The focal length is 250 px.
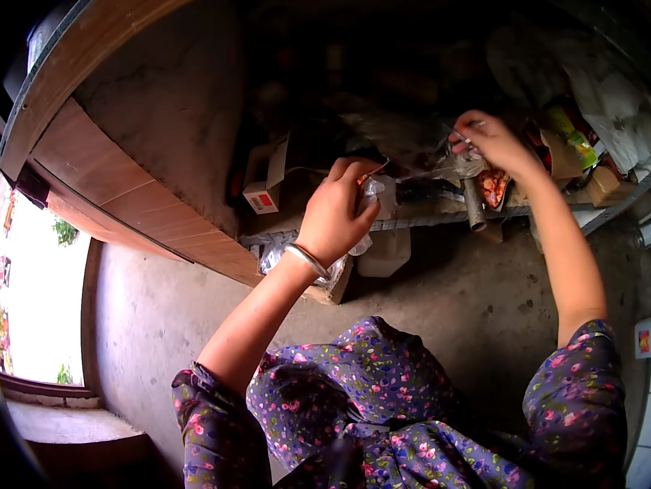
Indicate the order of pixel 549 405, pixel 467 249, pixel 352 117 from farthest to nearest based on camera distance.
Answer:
pixel 467 249
pixel 352 117
pixel 549 405

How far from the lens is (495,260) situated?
2.465 feet

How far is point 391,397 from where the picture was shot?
0.370m

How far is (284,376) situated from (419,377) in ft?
0.864

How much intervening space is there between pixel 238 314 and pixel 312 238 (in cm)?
12.8

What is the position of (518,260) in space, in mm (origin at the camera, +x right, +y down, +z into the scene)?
(719, 62, 732)

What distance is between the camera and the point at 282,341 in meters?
0.801

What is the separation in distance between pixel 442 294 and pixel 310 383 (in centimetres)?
52.6

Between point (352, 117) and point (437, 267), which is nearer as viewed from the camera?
point (352, 117)

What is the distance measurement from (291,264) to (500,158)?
0.290m

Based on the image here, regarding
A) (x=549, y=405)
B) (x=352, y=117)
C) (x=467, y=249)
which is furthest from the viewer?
(x=467, y=249)

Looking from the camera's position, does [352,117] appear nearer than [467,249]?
Yes

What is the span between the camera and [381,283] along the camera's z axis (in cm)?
80.6

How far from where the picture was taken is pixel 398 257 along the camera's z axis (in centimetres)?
60.2

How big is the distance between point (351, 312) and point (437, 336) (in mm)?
294

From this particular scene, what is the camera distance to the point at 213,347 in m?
0.270

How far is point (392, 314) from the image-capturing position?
2.513ft

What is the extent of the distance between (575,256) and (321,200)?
339mm

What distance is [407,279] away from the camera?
2.615 ft

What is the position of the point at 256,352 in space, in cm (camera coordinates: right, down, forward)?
(-8.8, 13.2, 28.2)

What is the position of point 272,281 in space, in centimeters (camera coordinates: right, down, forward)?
(-6.1, 4.2, 28.0)

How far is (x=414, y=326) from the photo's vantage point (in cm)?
74.1
